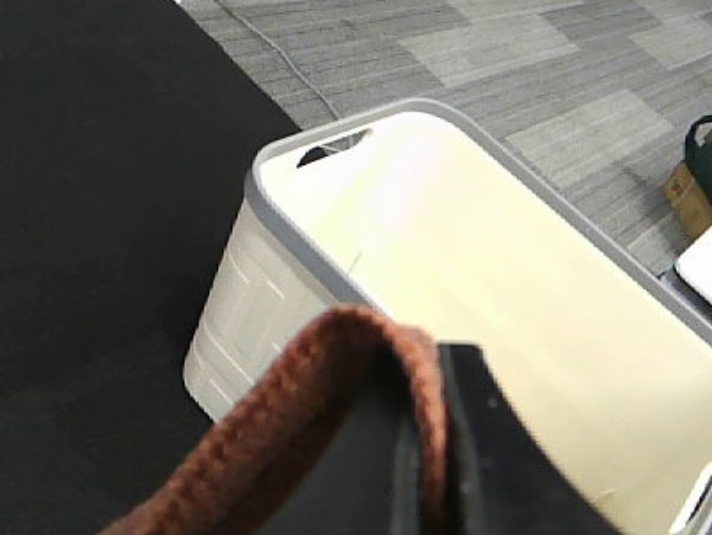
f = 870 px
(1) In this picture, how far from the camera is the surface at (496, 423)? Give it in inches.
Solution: Approx. 3.7 in.
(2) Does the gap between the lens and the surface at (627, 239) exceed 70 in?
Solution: Yes.
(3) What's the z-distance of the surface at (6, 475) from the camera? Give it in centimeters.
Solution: Approx. 59.4 cm.
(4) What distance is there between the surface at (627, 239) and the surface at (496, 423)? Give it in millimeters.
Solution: Approx. 2559 mm.
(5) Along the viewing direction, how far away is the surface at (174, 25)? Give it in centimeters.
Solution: Approx. 102.9 cm.
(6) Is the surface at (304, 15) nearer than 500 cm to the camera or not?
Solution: Yes.
